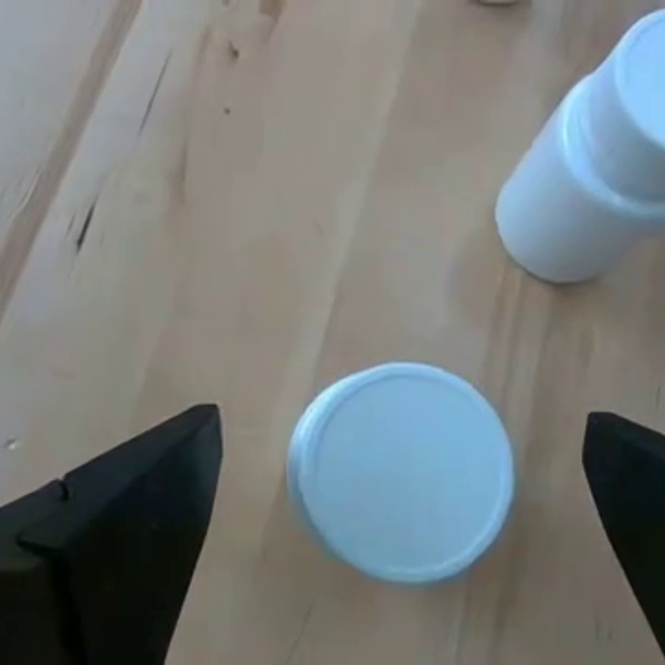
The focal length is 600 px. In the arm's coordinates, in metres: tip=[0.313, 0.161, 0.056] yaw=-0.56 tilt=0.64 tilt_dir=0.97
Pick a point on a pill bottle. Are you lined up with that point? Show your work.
Pill bottle: at (405, 470)
Where the gripper would land if lowered vertically: (414, 443)
Error right in the image ≈ -0.002 m
Error up in the image ≈ -0.006 m
Image right, in the arm's axes = (cos(yaw), sin(yaw)) = (cos(-0.56), sin(-0.56)) = (0.847, -0.531)
Image up, in the arm's axes = (-sin(yaw), cos(yaw)) = (0.531, 0.847)
Move = error right × image right + error up × image up = -0.002 × (0.847, -0.531) + (-0.006) × (0.531, 0.847) = (-0.005, -0.004) m
Goal = tip + move = (0.313, 0.161) + (-0.005, -0.004) = (0.308, 0.157) m
Length of the move = √((-0.005)² + (-0.004)²) = 0.006 m
Lined up (within 0.02 m)? 0.006 < 0.02, so yes
